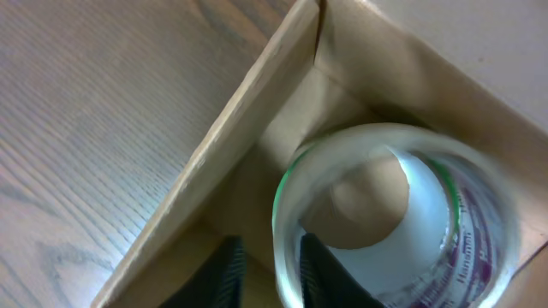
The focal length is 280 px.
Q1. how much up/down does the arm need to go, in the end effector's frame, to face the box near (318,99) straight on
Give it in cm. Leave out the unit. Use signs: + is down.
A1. -2.8

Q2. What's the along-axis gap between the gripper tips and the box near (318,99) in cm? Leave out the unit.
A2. 10.5

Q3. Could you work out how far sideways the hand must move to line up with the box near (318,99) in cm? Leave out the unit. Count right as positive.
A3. 3.0

